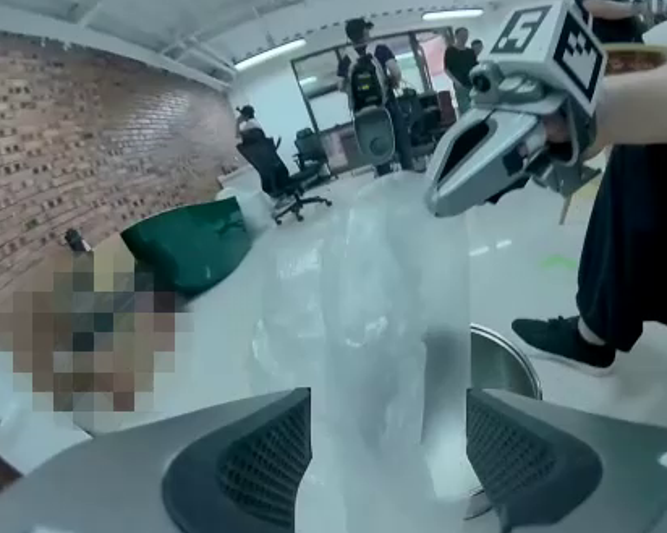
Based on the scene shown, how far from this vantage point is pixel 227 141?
389.0cm

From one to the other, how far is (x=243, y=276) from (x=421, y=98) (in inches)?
160.86

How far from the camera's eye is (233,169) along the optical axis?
3606 mm

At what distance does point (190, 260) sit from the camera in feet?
5.778

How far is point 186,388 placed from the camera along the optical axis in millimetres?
955

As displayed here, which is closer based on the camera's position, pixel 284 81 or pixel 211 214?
pixel 211 214

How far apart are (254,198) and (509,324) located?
283.8 centimetres

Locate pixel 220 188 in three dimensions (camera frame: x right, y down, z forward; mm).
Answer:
(-1602, -1081, 3342)

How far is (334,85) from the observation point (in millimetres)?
4221

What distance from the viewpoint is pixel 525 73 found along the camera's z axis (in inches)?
4.51

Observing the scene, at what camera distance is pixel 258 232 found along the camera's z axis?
2.856m

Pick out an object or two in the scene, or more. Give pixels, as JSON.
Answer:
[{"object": "bag", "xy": [382, 353]}]

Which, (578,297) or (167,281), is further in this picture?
(167,281)

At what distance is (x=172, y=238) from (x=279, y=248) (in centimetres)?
81.0

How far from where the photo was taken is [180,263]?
172.9 centimetres

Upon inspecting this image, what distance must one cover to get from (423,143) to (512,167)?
4.148m

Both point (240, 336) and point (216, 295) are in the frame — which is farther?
point (216, 295)

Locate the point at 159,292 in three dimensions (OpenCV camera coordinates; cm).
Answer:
(-140.2, 19.4, 182.6)
